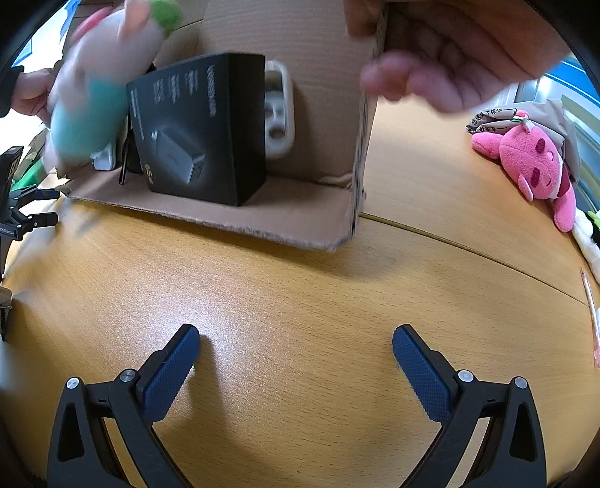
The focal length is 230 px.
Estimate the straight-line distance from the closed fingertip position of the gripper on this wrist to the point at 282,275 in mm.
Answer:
30

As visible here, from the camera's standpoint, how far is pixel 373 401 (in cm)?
9.5

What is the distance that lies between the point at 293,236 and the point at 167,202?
0.11 m

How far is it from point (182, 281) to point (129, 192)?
0.420 ft

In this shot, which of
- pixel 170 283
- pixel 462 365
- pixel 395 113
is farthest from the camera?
pixel 395 113

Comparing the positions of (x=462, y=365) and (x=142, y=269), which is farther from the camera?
(x=142, y=269)

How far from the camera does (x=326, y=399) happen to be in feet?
0.32

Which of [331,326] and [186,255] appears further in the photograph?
[186,255]

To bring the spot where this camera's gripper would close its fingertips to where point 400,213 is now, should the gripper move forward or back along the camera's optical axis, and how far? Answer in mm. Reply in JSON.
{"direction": "forward", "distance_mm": 40}

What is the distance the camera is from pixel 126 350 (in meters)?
0.11

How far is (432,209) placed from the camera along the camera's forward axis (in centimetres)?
17.3

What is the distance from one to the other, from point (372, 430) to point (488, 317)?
109mm

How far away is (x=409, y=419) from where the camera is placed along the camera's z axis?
87 mm

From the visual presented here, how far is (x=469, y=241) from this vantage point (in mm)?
151

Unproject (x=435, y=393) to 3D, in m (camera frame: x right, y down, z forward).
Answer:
(0.050, 0.049, 0.061)

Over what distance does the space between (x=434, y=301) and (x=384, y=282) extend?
36mm

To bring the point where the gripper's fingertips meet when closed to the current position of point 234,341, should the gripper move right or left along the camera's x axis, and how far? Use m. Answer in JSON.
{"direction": "left", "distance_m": 0.036}

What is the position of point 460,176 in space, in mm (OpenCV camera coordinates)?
(196, -99, 210)

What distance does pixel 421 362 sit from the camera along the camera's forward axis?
0.08m

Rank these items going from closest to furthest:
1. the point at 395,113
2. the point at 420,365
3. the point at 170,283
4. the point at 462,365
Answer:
the point at 420,365, the point at 462,365, the point at 170,283, the point at 395,113

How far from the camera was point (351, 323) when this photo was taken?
121mm

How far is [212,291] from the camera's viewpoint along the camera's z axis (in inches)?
5.44

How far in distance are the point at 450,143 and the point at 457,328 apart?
1.006ft

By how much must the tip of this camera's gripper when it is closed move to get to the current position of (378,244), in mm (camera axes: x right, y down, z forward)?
(55, -47, 23)

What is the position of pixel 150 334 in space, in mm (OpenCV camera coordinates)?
(-95, 48, 119)

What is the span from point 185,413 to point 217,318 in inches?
2.41

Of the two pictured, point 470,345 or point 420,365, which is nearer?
point 420,365
